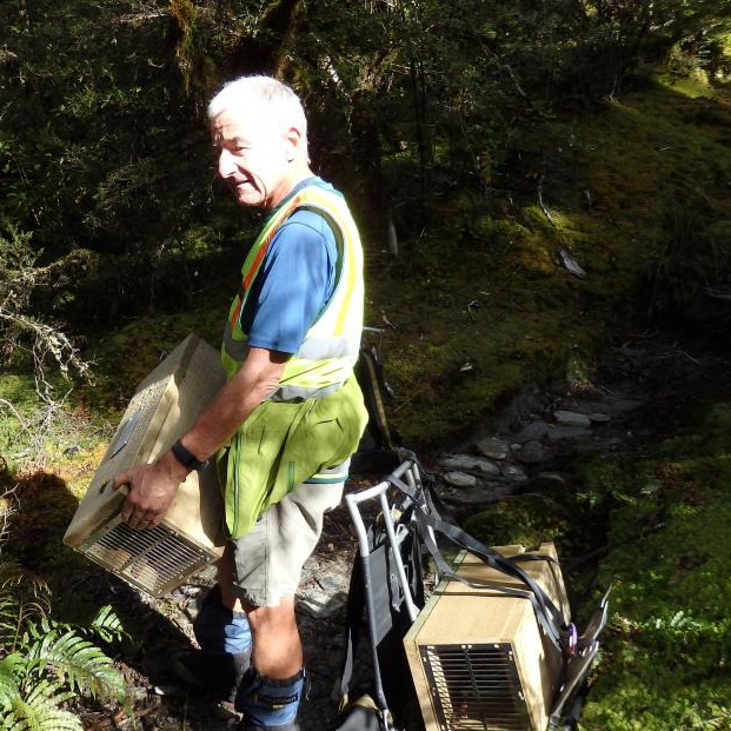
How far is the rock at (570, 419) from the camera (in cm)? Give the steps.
Opposite edges: (553, 416), (591, 421)
Actual size ≈ 34.1 cm
Size in the image = √((591 - 553)² + (421 - 416)²) = 38 px
Focal length ≈ 710 px
Distance = focal length · actual size / size in the image = 710 · 34.1 / 38 = 637.1 cm
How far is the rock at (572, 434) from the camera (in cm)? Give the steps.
Opposite edges: (547, 435), (591, 431)
Actual size ≈ 38.9 cm
Size in the image = √((591 - 547)² + (435 - 431)²) = 44 px
Distance = focal length · actual size / size in the image = 710 · 38.9 / 44 = 627.7 cm
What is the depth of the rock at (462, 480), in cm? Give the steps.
Opposite edges: (443, 476), (477, 482)
Actual size ≈ 27.4 cm
Size in the image = √((477 - 443)² + (482 - 476)²) = 35 px
Distance = focal length · actual size / size in the image = 710 · 27.4 / 35 = 555.8 cm
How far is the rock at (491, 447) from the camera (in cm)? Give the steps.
Opposite edges: (476, 443), (510, 454)
Actual size ≈ 29.5 cm
Size in the image = √((510 - 476)² + (454 - 443)²) = 36 px
Distance = focal length · actual size / size in the image = 710 · 29.5 / 36 = 581.8 cm
